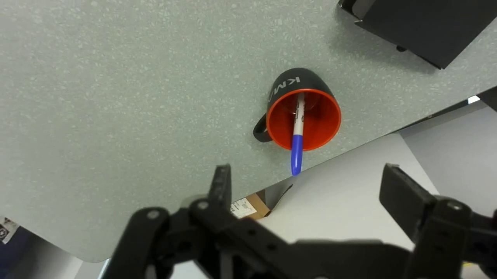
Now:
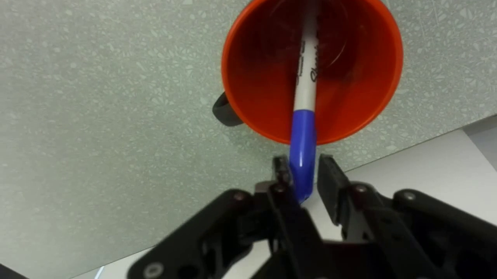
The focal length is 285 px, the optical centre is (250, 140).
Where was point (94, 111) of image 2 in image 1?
[168, 132]
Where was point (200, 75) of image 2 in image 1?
[238, 112]
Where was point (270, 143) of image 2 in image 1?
[275, 149]
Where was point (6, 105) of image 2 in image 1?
[108, 129]
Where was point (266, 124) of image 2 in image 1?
[283, 141]
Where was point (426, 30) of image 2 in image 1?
[356, 92]
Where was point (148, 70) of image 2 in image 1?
[208, 109]
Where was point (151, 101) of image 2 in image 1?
[206, 126]
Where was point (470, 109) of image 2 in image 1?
[381, 128]
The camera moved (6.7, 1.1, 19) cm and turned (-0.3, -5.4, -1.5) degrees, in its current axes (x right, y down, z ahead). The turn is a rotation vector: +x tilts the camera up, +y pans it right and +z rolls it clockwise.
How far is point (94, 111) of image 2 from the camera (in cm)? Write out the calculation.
Match in image 1: (168, 132)
Lens distortion: small
With the camera's turn undone = (168, 132) rotated by (0.3, 5.4, 1.5) degrees = (197, 129)
Parallax in x = 197 - 94 = 103 px
Pixels from centre = 197 - 250 = -53 px
Depth = (focal length * move right - pixels from centre * move ahead) / parallax = (285 * 6.7 - (-53) * 19) / 103 = (1909.5 - (-1007)) / 103 = 2916.5 / 103 = 28.3 cm
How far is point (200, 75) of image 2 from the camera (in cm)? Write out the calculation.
Match in image 1: (238, 112)
Lens distortion: small
With the camera's turn undone = (238, 112) rotated by (0.3, 5.4, 1.5) degrees = (266, 111)
Parallax in x = 266 - 200 = 66 px
Pixels from centre = 266 - 250 = 16 px
Depth = (focal length * move right - pixels from centre * move ahead) / parallax = (285 * 6.7 - 16 * 19) / 66 = (1909.5 - 304) / 66 = 1605.5 / 66 = 24.3 cm
